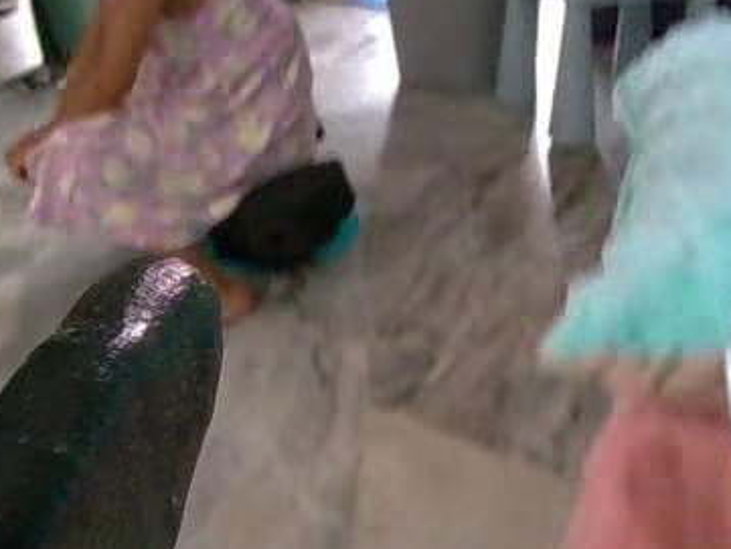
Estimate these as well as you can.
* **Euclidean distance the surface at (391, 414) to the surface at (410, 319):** 17.2 centimetres
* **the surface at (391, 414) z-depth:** 87.4 centimetres
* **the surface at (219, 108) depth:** 104.7 centimetres
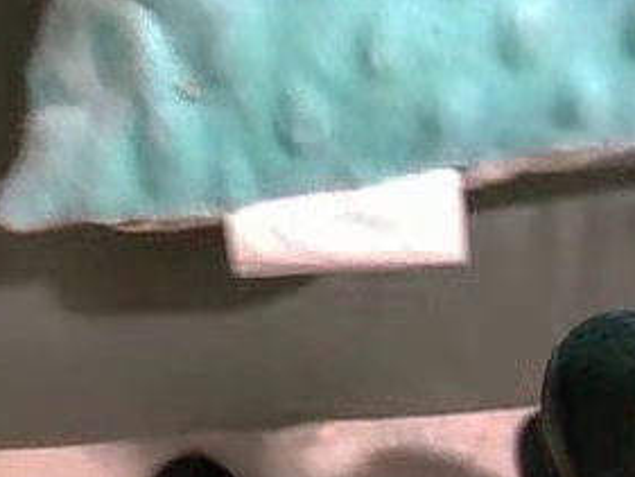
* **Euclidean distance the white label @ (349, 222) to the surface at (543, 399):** 10.5 centimetres
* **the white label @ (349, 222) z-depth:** 21.2 centimetres
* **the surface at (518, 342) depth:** 31.4 centimetres
